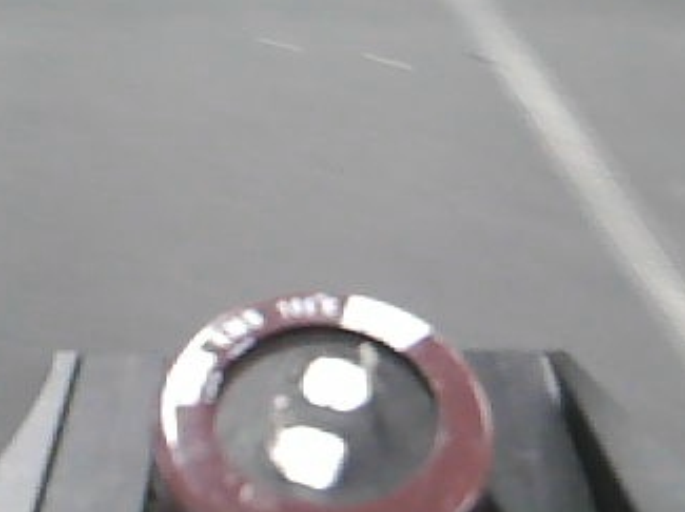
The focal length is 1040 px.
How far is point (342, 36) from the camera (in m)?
0.889
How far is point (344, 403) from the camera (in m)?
0.098
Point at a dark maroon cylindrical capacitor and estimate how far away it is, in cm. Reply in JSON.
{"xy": [325, 432], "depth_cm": 9.5}
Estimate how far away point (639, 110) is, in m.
0.830
